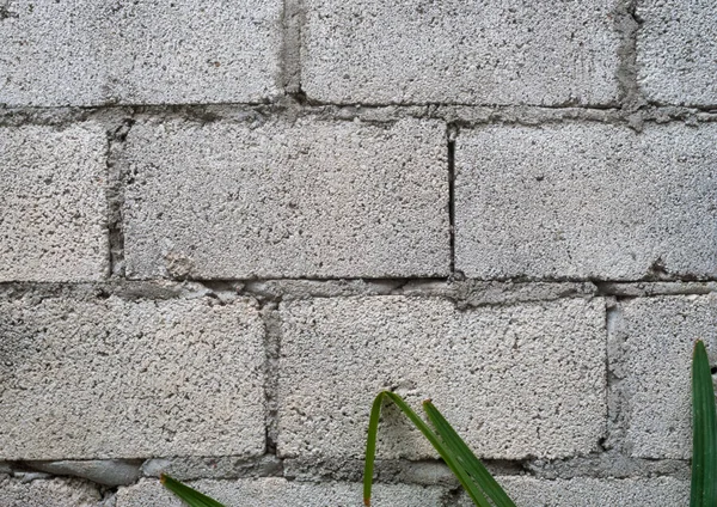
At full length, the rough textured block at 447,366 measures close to 0.395 meters.
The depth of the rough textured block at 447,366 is 1.249 meters.
